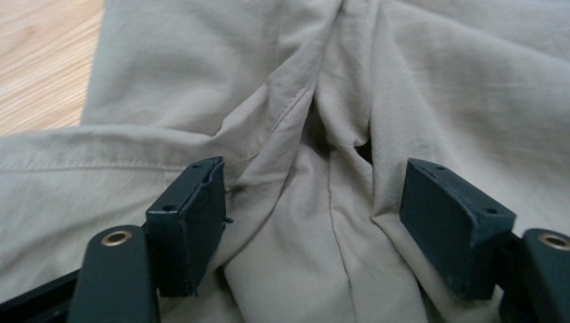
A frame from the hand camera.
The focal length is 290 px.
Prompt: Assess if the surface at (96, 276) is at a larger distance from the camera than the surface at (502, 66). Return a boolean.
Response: false

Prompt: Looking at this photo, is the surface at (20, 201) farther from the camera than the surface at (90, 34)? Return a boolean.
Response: false

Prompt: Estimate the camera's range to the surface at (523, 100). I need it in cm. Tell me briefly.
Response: In this image, the depth of the surface at (523, 100) is roughly 10.1 cm.

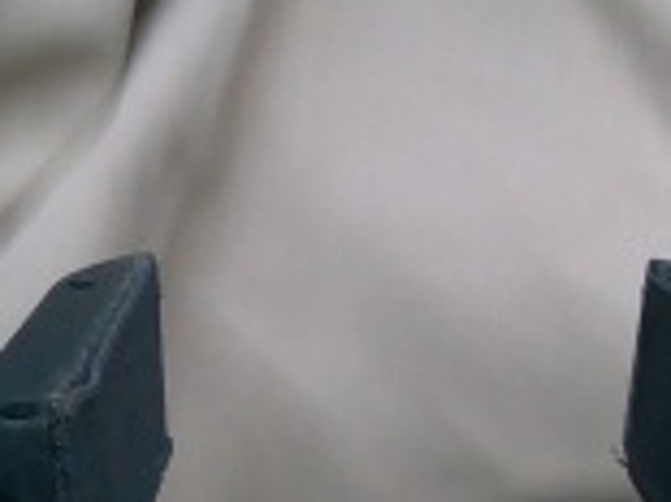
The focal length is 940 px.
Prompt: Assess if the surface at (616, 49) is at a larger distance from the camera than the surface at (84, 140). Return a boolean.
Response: true

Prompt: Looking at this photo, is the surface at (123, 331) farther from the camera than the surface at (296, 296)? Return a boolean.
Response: false

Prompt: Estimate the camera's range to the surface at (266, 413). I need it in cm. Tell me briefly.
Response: In this image, the depth of the surface at (266, 413) is roughly 11.5 cm.

